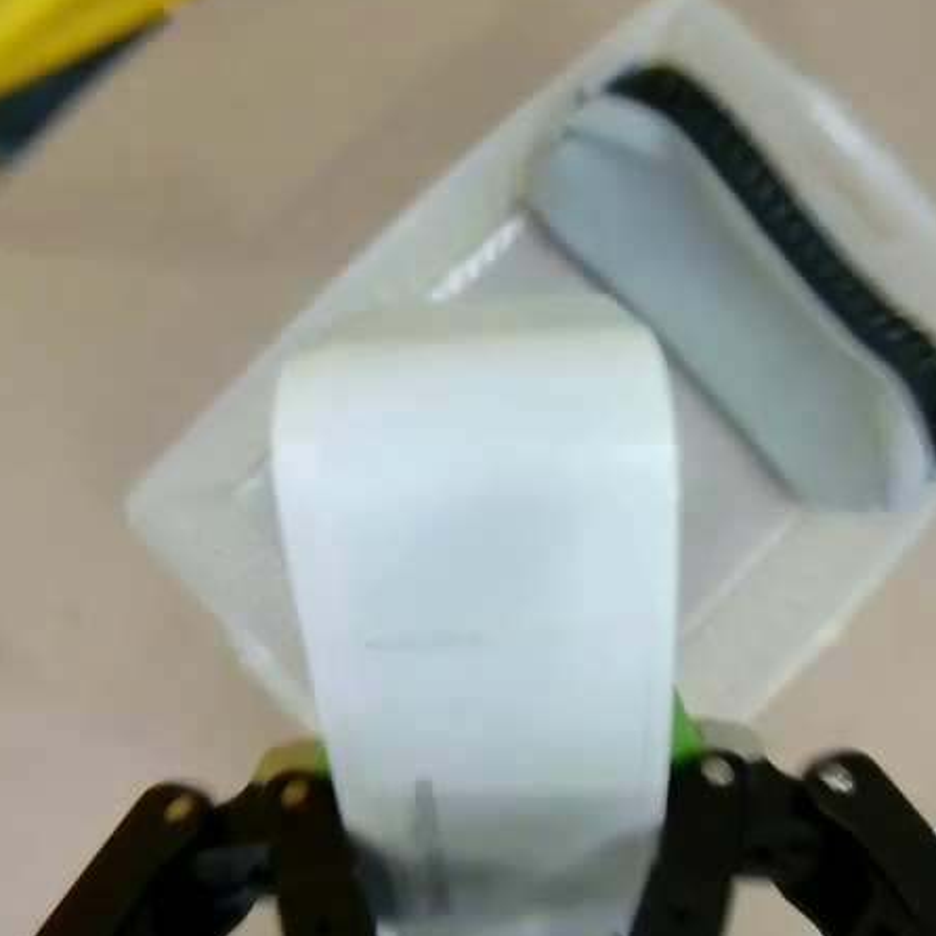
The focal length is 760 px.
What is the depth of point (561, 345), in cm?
8.7
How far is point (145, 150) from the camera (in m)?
0.33
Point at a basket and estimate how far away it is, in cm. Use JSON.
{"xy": [208, 550], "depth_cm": 26.9}
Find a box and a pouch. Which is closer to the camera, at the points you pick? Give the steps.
Box: pixel (481, 571), depth ~ 8.7 cm
Pouch: pixel (702, 320), depth ~ 28.2 cm
Comparison: 8.7 < 28.2
Closer: box
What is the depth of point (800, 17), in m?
0.32
